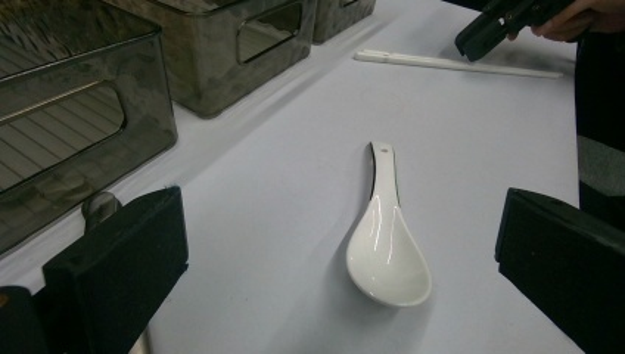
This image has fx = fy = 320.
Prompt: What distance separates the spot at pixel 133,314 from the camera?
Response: ~6.2 cm.

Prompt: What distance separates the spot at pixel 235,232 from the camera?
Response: ~18.1 cm.

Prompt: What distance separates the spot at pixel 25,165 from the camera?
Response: ~19.0 cm.

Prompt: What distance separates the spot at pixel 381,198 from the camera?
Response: ~19.9 cm.

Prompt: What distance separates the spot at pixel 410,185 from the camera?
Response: ~22.6 cm.

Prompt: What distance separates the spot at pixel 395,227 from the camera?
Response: ~18.8 cm.

